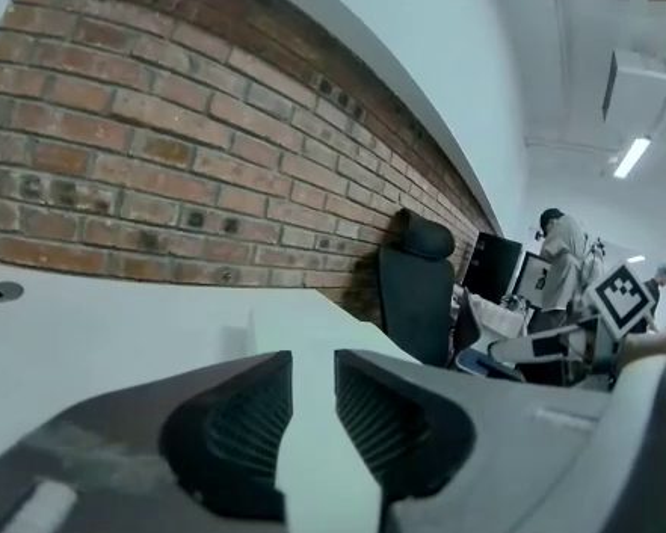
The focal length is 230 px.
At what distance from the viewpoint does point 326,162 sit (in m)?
0.568

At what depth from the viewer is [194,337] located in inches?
12.14

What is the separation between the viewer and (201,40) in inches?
10.29

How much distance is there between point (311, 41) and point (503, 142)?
5.461 ft

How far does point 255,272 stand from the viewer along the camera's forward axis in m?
0.543

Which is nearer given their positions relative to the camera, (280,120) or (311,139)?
(280,120)

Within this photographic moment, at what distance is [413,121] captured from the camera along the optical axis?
75.8 cm

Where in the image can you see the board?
(317,477)

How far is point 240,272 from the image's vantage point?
0.514 metres

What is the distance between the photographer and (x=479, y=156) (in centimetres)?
98.9

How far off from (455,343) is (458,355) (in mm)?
84

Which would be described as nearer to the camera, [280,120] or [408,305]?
[280,120]

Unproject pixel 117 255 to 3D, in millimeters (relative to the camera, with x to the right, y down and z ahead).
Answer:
(-396, -7, 317)

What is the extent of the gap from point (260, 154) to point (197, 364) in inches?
16.43

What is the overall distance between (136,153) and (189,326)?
0.316 metres

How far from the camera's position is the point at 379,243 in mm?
863

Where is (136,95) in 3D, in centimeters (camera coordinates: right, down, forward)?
(-33.3, -28.4, 23.9)

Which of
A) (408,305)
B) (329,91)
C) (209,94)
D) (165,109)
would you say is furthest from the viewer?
(408,305)
